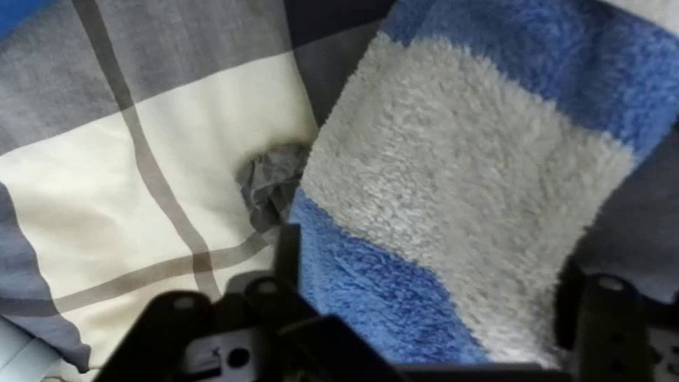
distance between the towel at (470, 162) and the spot at (564, 207) ... 2.4 centimeters
the towel at (470, 162) depth (from camera) ... 13.1 centimeters
the spot at (249, 14) distance from lens ... 20.4 centimeters
more distant: the spot at (641, 348) or the spot at (564, 207) ... the spot at (564, 207)
distance from camera to the spot at (391, 352) ... 14.8 centimeters
distance from the spot at (391, 352) to the spot at (249, 14) ... 13.9 centimeters
